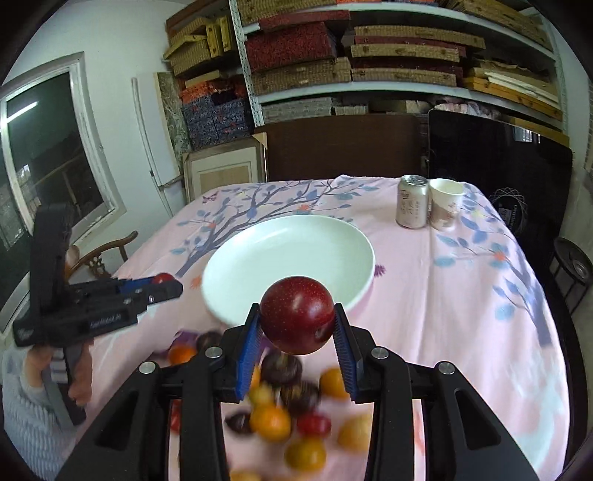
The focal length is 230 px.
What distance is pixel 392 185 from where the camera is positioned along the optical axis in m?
0.546

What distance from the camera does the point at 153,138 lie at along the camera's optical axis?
1150 millimetres

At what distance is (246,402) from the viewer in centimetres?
20.5

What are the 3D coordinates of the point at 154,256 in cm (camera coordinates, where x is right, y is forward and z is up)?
(-33.5, 46.2, -0.8)

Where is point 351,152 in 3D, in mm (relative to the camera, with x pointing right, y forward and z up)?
(276, 1061, 512)

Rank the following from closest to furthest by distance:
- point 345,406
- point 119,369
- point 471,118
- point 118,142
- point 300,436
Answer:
point 300,436, point 345,406, point 119,369, point 471,118, point 118,142

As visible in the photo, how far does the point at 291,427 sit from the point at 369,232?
344 millimetres

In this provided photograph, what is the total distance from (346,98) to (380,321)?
4.017 ft

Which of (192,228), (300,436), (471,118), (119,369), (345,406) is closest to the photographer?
(300,436)

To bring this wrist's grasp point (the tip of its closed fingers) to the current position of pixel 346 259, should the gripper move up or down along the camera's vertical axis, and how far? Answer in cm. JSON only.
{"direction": "up", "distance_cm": 2.7}

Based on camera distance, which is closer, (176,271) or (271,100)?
(176,271)

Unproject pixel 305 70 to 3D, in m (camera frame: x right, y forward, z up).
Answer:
(0.038, 0.872, 0.911)

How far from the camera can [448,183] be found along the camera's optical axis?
0.357 m

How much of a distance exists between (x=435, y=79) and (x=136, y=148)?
1.714 m

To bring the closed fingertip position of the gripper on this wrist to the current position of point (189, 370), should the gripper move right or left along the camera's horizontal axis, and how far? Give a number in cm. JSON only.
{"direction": "left", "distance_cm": 3.7}

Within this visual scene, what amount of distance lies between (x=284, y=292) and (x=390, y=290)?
9.33 inches

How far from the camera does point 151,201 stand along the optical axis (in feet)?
4.142

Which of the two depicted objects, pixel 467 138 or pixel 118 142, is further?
pixel 118 142

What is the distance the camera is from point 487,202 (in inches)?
15.82

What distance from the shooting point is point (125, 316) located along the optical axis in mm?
122

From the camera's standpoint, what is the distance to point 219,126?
1290 mm

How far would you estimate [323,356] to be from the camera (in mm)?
240

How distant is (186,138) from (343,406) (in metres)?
1.792

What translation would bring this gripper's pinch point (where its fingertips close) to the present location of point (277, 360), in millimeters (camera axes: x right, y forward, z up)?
(-22, 96, -78)

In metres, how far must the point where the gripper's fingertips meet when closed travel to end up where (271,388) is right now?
0.125

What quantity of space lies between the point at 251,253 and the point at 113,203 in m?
1.292

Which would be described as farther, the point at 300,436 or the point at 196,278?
the point at 196,278
